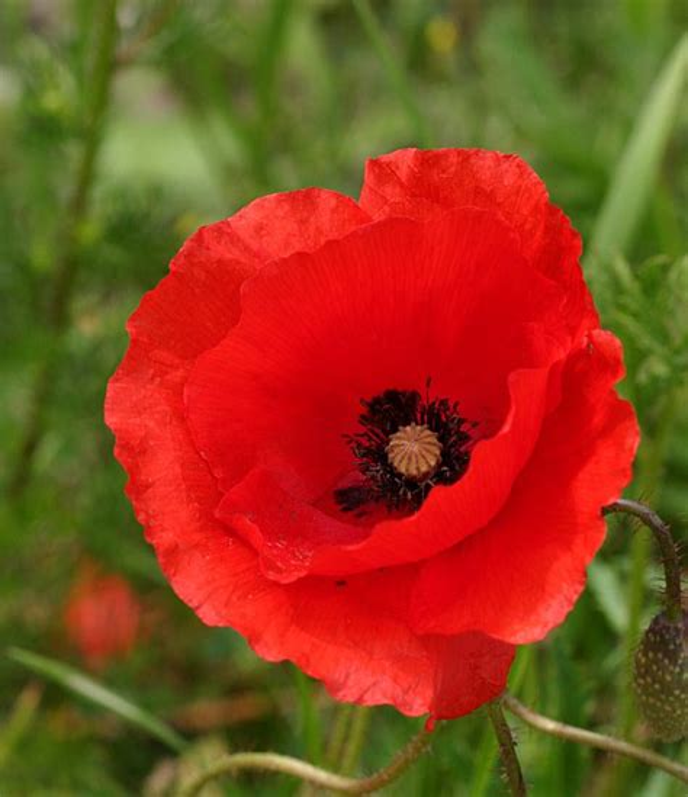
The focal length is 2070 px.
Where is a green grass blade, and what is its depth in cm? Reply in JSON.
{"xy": [97, 694], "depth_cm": 32.9}
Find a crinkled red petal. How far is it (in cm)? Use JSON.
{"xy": [366, 354], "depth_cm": 28.3}
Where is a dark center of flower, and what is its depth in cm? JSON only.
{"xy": [405, 450], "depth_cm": 28.2}
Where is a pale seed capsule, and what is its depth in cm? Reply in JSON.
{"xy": [414, 452], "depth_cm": 28.2}
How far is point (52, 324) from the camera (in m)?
0.388
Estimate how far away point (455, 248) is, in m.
0.264
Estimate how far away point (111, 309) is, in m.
0.413
